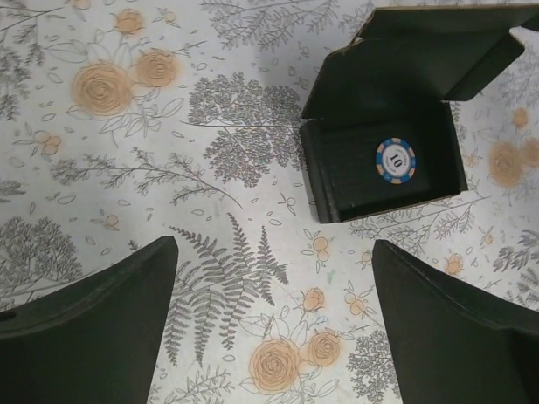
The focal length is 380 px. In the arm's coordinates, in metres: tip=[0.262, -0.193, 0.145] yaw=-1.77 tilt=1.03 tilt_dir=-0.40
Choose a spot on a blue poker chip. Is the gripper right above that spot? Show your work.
Blue poker chip: pixel (395, 153)
Spot straight below the gripper: (221, 246)
Gap right in the picture: about 0.146 m
Gap up in the picture: about 0.080 m
Picture right, in the arm's axes = (cos(yaw), sin(yaw)) = (cos(-1.77), sin(-1.77)) = (-0.198, -0.980)
Picture up, in the arm's axes = (-sin(yaw), cos(yaw)) = (0.980, -0.198)
Move = gap right * picture right + gap up * picture up = 0.146 * (-0.198, -0.980) + 0.080 * (0.980, -0.198) = (0.049, -0.159) m
New position = tip + move = (0.262, -0.193) + (0.049, -0.159) = (0.311, -0.352) m
Length of the move = sqrt(0.049^2 + (-0.159)^2) = 0.166 m
Lined up (within 0.02 m)? 0.166 >= 0.02, so no
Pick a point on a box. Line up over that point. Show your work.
Box: pixel (425, 54)
Spot straight below the gripper: (221, 246)
Gap right in the picture: about 0.113 m
Gap up in the picture: about 0.123 m
Picture right, in the arm's axes = (cos(yaw), sin(yaw)) = (cos(-1.77), sin(-1.77)) = (-0.198, -0.980)
Picture up, in the arm's axes = (-sin(yaw), cos(yaw)) = (0.980, -0.198)
Move = gap right * picture right + gap up * picture up = 0.113 * (-0.198, -0.980) + 0.123 * (0.980, -0.198) = (0.098, -0.135) m
New position = tip + move = (0.262, -0.193) + (0.098, -0.135) = (0.360, -0.328) m
Length of the move = sqrt(0.098^2 + (-0.135)^2) = 0.167 m
Lined up to begin with (within 0.02 m)? 0.167 >= 0.02, so no
